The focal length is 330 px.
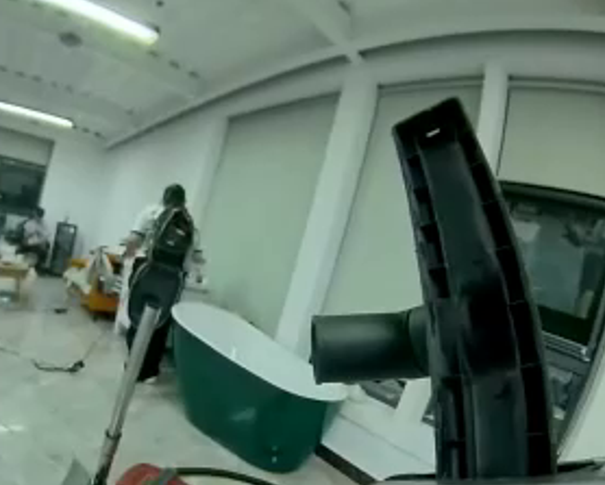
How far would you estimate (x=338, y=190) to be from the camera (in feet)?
7.59

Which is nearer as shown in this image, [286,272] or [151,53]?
[286,272]

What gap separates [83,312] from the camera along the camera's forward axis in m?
3.33

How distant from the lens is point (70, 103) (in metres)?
4.06

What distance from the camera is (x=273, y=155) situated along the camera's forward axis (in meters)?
3.06

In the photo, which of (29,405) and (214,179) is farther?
(214,179)

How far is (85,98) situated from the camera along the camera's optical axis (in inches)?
164.82

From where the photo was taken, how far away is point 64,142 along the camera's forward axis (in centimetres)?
477.6

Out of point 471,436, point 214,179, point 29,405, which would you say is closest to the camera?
point 471,436

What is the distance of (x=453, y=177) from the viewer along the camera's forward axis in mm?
158

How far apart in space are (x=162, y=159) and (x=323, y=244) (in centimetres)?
291.5

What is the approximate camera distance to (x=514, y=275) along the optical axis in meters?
0.12

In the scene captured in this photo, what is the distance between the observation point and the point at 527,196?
1791 millimetres

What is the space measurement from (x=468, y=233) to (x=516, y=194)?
2073 millimetres

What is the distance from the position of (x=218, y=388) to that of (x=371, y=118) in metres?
2.11

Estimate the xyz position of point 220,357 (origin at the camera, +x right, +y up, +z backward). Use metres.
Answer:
(-0.423, -0.595, -1.603)

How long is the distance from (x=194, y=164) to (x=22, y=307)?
8.166 ft

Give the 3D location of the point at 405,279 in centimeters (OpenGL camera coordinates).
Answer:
(64.0, -21.2, -202.8)

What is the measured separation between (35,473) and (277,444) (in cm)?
117.3

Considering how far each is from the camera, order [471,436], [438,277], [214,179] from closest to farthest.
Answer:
1. [471,436]
2. [438,277]
3. [214,179]

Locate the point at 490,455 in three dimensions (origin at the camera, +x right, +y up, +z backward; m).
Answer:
(0.070, -0.070, -0.094)

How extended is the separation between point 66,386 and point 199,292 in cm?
132.6

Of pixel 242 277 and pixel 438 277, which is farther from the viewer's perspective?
pixel 242 277
